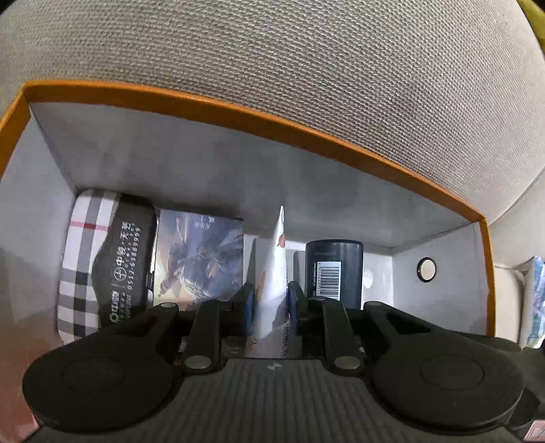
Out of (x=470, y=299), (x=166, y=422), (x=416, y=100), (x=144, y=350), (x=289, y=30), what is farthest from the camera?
(x=470, y=299)

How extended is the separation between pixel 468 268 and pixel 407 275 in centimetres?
6.3

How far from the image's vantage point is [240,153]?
0.111 metres

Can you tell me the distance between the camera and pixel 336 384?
1.99 inches

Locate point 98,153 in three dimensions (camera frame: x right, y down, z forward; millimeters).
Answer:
(-87, -35, 103)

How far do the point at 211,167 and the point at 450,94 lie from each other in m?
0.140

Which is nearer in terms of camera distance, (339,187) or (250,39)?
(250,39)

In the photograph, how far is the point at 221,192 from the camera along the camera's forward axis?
0.464 feet

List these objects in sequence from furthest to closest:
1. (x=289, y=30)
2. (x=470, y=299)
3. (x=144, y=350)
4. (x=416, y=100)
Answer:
(x=470, y=299), (x=416, y=100), (x=289, y=30), (x=144, y=350)

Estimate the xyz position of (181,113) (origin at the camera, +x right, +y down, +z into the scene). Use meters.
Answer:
(-0.034, -0.042, 0.087)

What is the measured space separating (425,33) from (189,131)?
123 millimetres

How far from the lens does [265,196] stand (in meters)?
0.144

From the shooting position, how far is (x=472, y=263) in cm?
14.9

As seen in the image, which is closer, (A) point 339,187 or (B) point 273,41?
(B) point 273,41

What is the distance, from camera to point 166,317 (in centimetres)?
7.9

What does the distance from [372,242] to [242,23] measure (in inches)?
7.64

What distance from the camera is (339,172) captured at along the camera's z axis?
12.2 centimetres

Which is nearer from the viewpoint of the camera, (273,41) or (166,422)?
(166,422)

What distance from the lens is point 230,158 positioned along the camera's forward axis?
0.114 metres

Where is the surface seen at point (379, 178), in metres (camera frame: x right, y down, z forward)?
(0.057, -0.024, 0.124)

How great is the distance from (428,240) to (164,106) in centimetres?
21.9

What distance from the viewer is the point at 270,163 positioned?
0.117m

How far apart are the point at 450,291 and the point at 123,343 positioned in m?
0.217
